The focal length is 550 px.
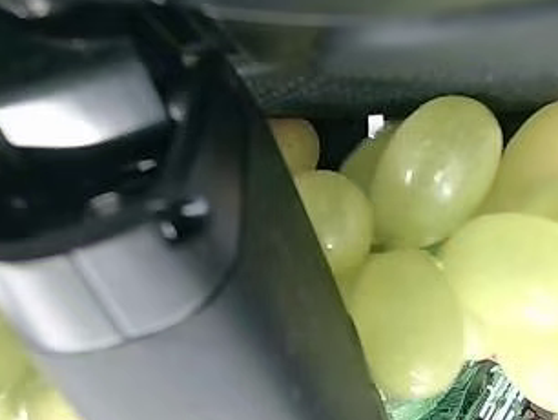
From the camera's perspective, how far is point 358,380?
0.250 feet

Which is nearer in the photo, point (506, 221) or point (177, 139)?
point (177, 139)

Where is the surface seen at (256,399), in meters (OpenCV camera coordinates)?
(-0.003, 0.021, 0.061)

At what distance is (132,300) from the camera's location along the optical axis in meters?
0.055

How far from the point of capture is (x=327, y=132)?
0.121 meters

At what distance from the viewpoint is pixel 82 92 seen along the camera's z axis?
0.059 meters

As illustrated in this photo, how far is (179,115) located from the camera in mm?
57

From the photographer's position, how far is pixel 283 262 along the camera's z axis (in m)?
0.064

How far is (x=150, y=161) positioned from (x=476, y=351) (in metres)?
0.076

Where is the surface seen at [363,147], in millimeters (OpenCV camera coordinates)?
(18, -13, 117)

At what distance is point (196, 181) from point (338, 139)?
7.2cm

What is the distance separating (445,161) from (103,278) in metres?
0.071

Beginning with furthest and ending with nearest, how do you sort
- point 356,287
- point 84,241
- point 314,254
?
point 356,287 > point 314,254 > point 84,241

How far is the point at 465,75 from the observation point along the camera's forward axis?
0.262ft

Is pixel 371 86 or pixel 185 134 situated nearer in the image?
pixel 185 134

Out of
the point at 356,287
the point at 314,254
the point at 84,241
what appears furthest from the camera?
the point at 356,287

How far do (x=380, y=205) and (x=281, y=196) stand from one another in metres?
0.049

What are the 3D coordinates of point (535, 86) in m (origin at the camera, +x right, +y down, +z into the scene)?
(0.042, -0.020, 0.090)

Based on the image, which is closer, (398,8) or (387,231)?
(398,8)

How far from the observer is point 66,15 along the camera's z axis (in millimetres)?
59

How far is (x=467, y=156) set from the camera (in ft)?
0.341
